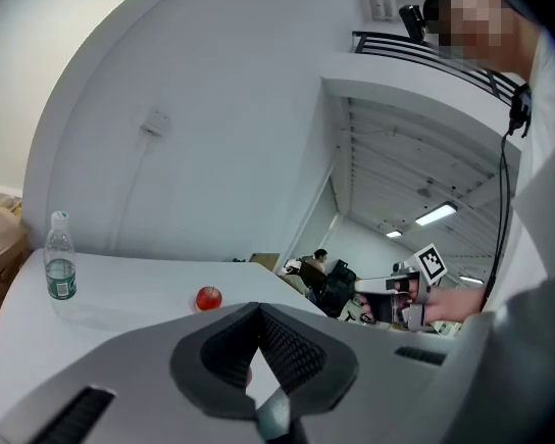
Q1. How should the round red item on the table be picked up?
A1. Gently, around its sides, without squeezing hard

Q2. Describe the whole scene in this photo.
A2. A dark gripper reaches over a white table that has a clear bottle with a green label and a round red item on it. On the right, a hand is on a device with a black-and-white square marker. Behind it is a large room with ceiling lights and a person in the background.

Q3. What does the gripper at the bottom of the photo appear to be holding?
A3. Nothing that can be seen

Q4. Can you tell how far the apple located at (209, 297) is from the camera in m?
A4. 0.39

